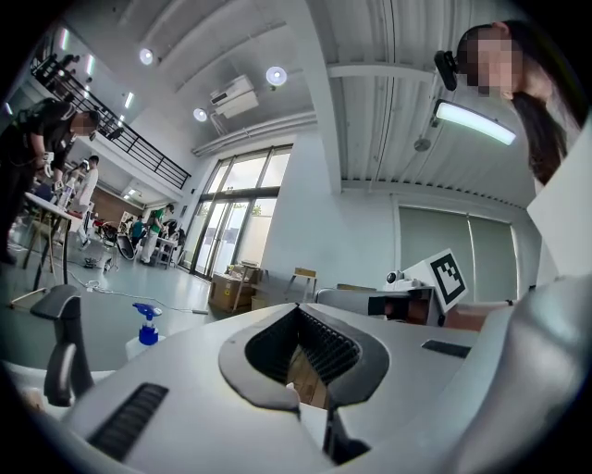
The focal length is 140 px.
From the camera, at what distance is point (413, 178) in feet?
6.366

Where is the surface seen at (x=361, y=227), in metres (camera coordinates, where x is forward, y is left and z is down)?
(2.223, -1.071, -0.124)

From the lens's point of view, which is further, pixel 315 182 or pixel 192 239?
pixel 192 239

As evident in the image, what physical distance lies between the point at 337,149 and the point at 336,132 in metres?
0.249

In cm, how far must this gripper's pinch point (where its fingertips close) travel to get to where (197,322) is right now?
168.9

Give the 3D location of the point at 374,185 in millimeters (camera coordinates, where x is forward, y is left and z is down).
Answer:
(2270, -1389, -888)

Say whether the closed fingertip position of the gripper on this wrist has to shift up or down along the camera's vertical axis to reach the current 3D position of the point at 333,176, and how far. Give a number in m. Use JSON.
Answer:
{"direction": "up", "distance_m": 0.990}

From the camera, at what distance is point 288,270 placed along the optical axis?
2348 mm

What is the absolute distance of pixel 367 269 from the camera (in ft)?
6.554

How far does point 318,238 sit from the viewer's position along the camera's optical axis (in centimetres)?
237.1

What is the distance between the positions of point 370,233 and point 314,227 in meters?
0.965

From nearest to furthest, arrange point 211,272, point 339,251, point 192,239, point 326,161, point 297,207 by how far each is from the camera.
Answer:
1. point 326,161
2. point 339,251
3. point 297,207
4. point 211,272
5. point 192,239

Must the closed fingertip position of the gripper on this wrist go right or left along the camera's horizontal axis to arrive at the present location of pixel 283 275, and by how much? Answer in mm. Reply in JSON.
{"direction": "left", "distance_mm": 234}

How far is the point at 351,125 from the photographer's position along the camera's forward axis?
1.445m

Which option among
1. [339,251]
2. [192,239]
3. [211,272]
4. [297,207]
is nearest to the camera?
[339,251]

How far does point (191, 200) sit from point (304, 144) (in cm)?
405.1

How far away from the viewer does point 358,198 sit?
7.814 feet

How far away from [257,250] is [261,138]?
3.543 metres

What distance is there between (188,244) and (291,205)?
365.4cm

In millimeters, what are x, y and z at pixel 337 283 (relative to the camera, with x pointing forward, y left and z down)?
(2072, -622, 768)

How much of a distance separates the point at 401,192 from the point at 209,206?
500.5 centimetres

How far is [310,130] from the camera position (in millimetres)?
3347

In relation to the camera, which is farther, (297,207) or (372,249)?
(297,207)

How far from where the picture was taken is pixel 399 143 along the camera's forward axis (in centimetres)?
144.5

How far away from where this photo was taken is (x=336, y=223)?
93.12 inches

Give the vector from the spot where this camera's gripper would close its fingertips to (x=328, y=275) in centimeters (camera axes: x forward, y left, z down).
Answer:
(203.7, -49.4, 59.6)

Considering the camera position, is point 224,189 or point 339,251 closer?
point 339,251
